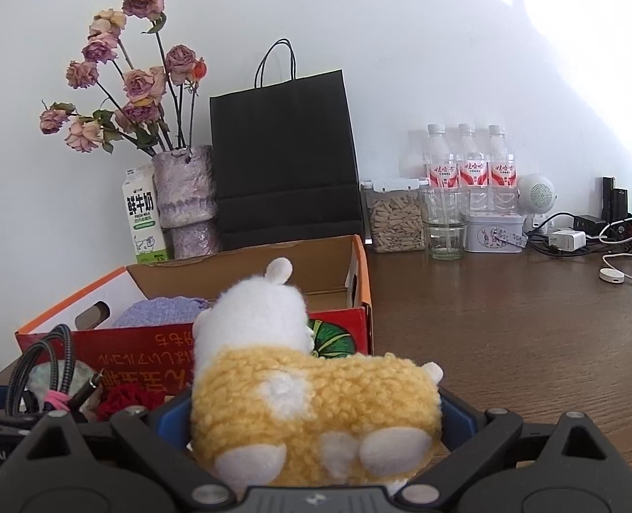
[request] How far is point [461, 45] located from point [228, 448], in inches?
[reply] 30.4
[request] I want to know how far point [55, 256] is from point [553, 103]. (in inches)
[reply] 52.5
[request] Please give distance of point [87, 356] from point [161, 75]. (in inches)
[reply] 19.3
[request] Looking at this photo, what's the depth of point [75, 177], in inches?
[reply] 30.9
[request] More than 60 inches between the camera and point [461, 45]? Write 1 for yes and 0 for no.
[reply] 0
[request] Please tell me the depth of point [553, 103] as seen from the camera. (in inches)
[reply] 23.0
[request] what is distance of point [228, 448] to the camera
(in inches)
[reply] 3.6
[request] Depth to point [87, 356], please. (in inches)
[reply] 9.4
